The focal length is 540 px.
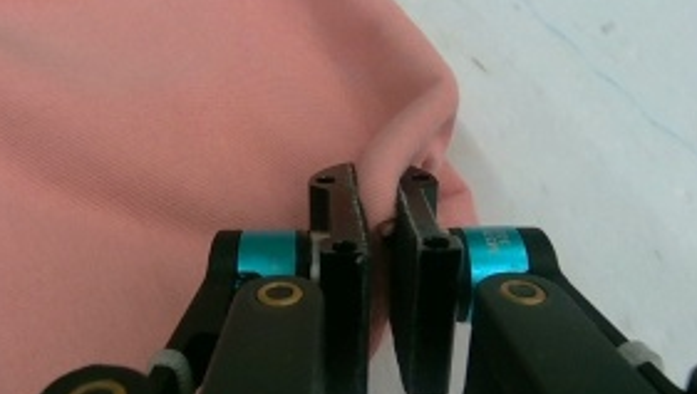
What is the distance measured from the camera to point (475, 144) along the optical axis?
0.145 metres

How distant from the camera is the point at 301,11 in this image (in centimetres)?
15.6

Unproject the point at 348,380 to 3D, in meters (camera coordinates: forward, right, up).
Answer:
(0.085, 0.000, -0.029)

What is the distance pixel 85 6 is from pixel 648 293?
0.169 meters

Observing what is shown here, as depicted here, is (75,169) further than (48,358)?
Yes

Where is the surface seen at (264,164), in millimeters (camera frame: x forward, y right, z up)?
(134, -21, 8)

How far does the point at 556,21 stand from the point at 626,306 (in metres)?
0.084

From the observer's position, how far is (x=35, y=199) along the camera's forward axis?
0.426 feet

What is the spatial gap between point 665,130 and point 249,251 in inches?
4.67

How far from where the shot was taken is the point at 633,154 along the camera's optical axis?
14.3 centimetres

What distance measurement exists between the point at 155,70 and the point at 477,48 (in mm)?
91

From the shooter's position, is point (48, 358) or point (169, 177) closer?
point (48, 358)

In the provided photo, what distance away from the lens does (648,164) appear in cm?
14.2

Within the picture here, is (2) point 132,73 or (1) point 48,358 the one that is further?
(2) point 132,73

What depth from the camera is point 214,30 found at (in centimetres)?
15.5

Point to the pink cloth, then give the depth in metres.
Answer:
(65, 162), 0.129 metres

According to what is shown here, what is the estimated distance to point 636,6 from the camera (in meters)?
0.163

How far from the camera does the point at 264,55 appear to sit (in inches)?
5.94
